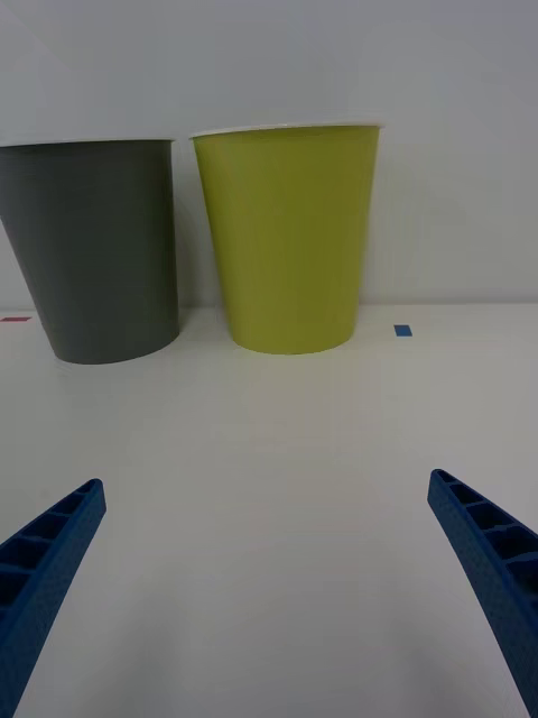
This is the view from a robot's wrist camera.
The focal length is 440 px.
> Tell me the distance from the camera to pixel (404, 178). In centimeters, please.
56.4cm
> Can you see whether pixel (195, 67) or the gray bin at pixel (94, 252) is farther from the camera?
pixel (195, 67)
> Distance from camera: which is greater, pixel (241, 259) or pixel (145, 561)?
pixel (241, 259)
> is the camera less than 87cm away from pixel (348, 381)
yes
> how far apart pixel (371, 540) and the gray bin at pixel (94, 252)
In centimeters, please.
36.4cm
